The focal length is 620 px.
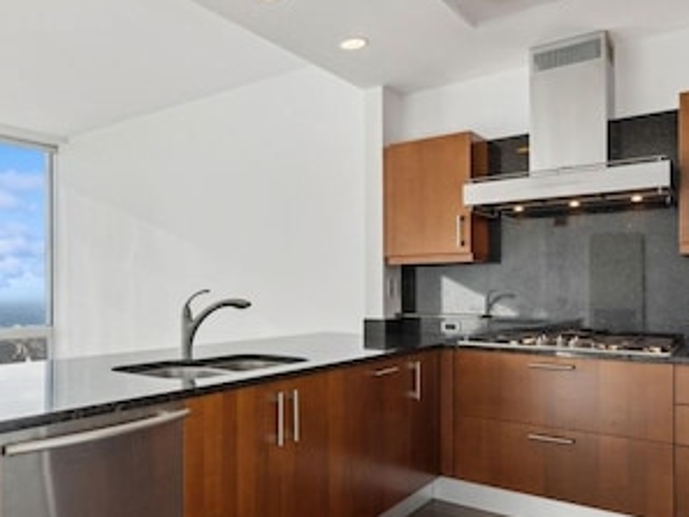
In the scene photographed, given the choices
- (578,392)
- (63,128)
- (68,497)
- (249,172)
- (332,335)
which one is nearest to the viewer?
(68,497)

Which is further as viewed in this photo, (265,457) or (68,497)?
(265,457)

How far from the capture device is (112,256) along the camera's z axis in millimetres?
5695

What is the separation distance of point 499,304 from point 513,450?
0.96 m

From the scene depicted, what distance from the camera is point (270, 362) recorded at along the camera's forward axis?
104 inches

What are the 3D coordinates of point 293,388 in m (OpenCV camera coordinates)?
(-0.20, 0.47, 2.22)

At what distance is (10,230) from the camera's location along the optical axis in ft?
19.0

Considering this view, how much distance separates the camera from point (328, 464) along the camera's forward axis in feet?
8.03

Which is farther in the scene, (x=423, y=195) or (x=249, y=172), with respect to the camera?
(x=249, y=172)

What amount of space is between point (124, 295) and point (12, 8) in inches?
119

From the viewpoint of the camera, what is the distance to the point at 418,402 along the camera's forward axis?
10.7 feet

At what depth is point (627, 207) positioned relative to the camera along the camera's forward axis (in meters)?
3.71

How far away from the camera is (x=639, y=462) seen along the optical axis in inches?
121

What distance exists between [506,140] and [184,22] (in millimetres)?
2042

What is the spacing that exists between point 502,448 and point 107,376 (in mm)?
2179

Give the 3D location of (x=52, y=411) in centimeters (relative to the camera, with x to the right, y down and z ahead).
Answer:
(-68, 36, 131)

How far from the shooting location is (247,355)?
2.67 meters

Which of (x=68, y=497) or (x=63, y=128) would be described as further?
(x=63, y=128)

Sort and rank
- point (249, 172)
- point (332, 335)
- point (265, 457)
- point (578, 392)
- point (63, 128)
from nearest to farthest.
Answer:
point (265, 457)
point (578, 392)
point (332, 335)
point (249, 172)
point (63, 128)

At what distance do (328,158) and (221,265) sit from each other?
128 centimetres

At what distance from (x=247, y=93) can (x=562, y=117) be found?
7.80 ft

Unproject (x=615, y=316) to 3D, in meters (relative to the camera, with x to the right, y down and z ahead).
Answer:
(1.35, 0.32, 3.73)

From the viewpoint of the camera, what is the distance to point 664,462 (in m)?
3.03
